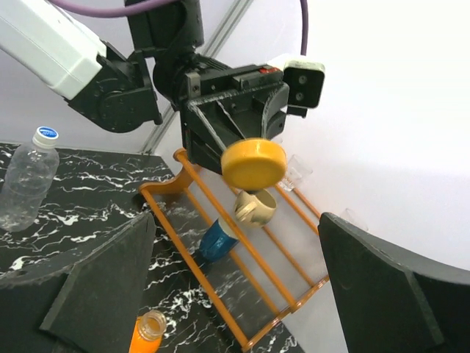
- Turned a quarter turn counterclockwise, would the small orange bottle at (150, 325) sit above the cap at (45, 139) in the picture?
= yes
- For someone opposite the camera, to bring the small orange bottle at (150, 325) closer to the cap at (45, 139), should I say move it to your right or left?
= right
